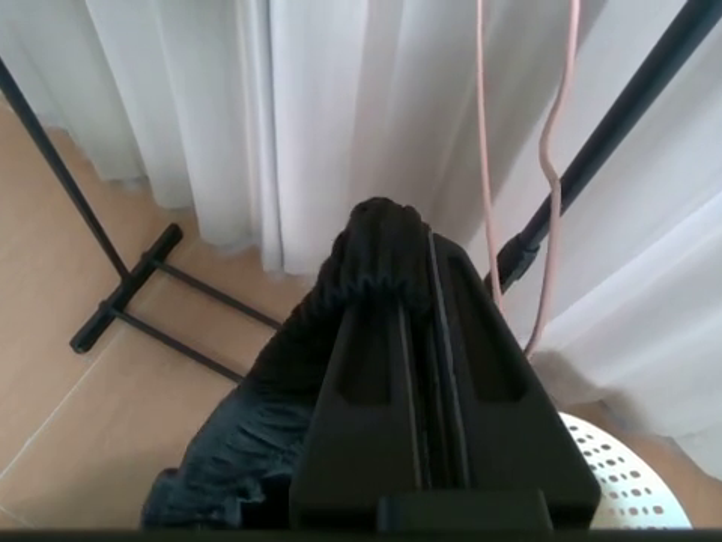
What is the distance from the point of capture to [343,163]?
93.4 centimetres

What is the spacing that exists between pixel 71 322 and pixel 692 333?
4.444ft

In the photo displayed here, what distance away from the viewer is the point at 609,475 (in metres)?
0.987

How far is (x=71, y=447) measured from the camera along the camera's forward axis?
1097 millimetres

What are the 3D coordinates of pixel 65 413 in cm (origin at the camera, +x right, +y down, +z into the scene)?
(-67.3, 32.5, 113.2)

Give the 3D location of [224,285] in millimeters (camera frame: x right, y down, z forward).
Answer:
(-366, 39, 1337)

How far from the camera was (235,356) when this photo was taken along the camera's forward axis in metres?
1.248

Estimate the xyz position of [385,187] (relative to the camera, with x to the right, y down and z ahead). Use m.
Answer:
(0.046, -0.149, 0.880)

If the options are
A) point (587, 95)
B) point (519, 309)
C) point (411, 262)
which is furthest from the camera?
point (519, 309)

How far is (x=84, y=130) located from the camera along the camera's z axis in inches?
49.24

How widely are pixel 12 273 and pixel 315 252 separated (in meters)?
0.788

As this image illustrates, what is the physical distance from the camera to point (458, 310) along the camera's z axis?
4.64 inches

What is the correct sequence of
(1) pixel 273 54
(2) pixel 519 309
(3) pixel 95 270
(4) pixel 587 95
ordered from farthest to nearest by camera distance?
1. (3) pixel 95 270
2. (2) pixel 519 309
3. (1) pixel 273 54
4. (4) pixel 587 95

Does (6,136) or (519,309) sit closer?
(519,309)

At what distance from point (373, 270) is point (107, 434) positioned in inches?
47.72

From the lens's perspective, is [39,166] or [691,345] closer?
[691,345]

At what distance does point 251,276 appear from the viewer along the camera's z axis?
1.360 m

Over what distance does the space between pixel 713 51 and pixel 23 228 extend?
5.077 feet

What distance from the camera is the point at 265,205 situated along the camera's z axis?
3.471ft

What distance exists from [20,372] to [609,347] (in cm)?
132.2

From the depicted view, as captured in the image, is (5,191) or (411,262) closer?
(411,262)

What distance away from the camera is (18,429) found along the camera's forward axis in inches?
43.33

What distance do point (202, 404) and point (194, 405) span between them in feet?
0.057
